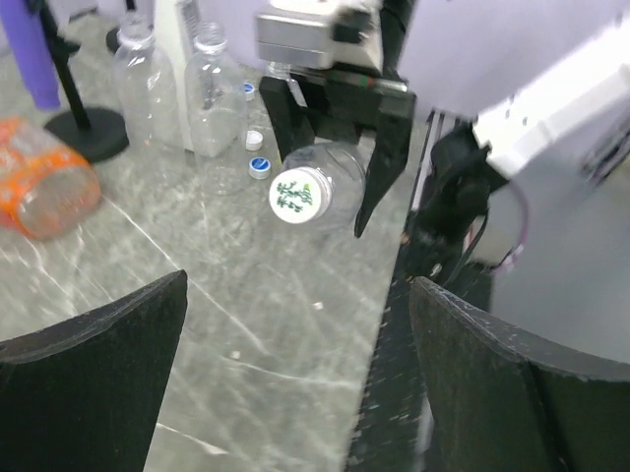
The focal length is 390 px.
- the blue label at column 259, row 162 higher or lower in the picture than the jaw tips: Higher.
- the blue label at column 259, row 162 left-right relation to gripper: Left.
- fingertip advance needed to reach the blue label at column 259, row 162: 0.351 m.
